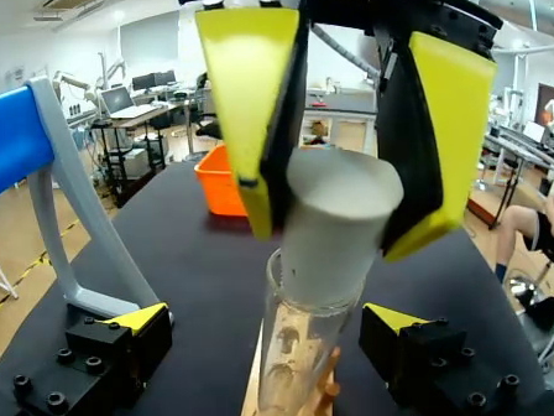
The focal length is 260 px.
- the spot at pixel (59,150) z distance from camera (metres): 0.145
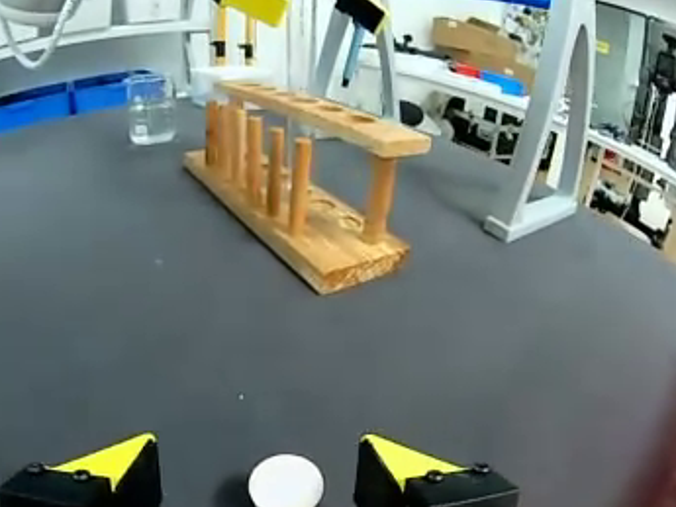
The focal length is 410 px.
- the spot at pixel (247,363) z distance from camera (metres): 0.178
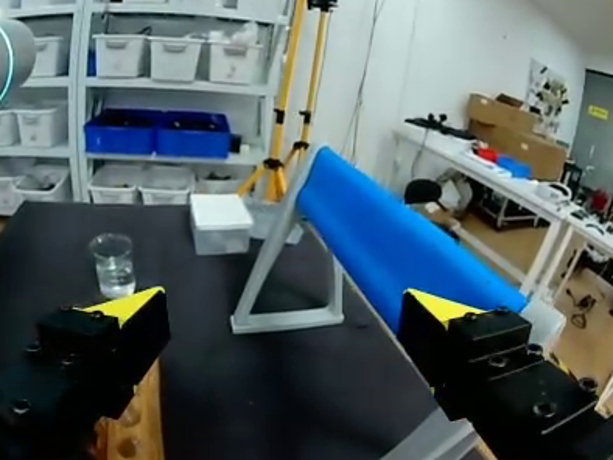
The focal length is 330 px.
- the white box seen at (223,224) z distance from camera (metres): 0.569
